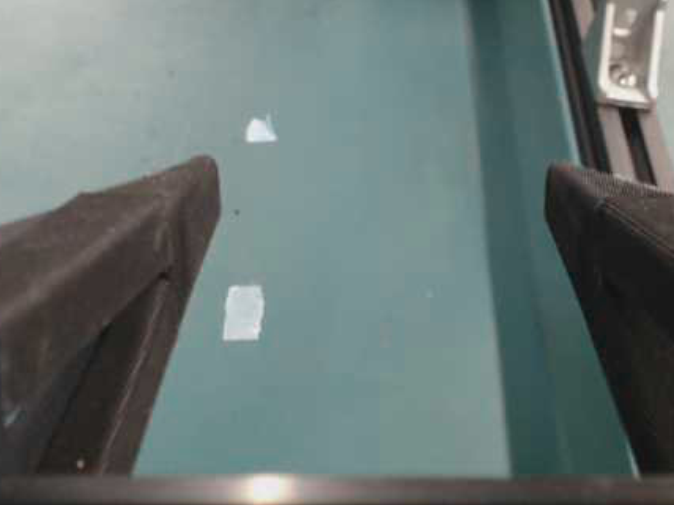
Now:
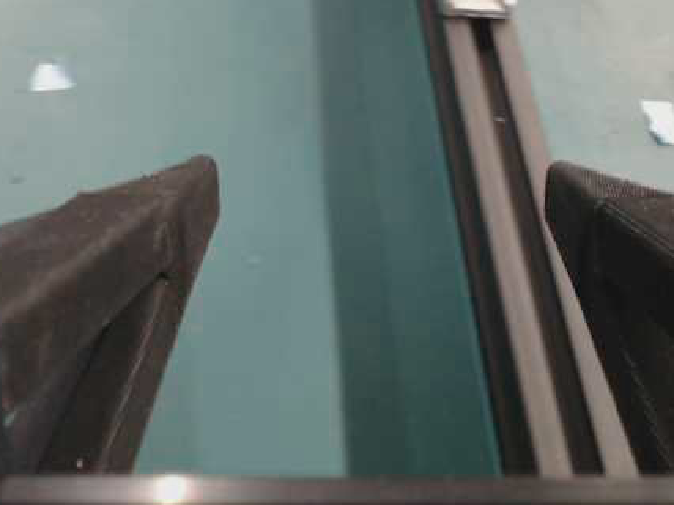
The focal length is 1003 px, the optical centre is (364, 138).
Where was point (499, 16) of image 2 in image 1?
[644, 107]
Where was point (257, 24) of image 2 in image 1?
[426, 100]
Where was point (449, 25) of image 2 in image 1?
[602, 112]
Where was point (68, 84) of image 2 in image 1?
[272, 137]
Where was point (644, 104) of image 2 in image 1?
out of view
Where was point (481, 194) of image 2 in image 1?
hidden
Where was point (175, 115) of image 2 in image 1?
[360, 171]
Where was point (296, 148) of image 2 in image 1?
[461, 206]
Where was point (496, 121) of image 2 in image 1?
hidden
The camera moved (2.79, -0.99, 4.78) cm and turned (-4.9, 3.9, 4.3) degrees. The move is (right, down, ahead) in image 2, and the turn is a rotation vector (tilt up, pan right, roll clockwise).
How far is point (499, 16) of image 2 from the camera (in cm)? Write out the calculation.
In image 1: (644, 107)
Lens distortion: small
Without the rotation = (644, 107) rotated by (4.9, -3.9, -4.3) degrees = (567, 4)
Parallax in x = 567 - 499 = 68 px
Pixels from centre = 567 - 364 = 203 px
Depth = (focal length * move right - pixels from centre * move ahead) / parallax = (1003 * 2.79 - 203 * 4.78) / 68 = (2798.37 - 970.34) / 68 = 1828.03 / 68 = 26.9 cm
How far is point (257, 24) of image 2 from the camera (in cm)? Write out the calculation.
In image 1: (426, 100)
Lens distortion: small
Without the rotation = (426, 100) rotated by (4.9, -3.9, -4.3) degrees = (352, 12)
Parallax in x = 352 - 257 = 95 px
Pixels from centre = 352 - 364 = -12 px
Depth = (focal length * move right - pixels from centre * move ahead) / parallax = (1003 * 2.79 - (-12) * 4.78) / 95 = (2798.37 - (-57.36)) / 95 = 2855.73 / 95 = 30.1 cm
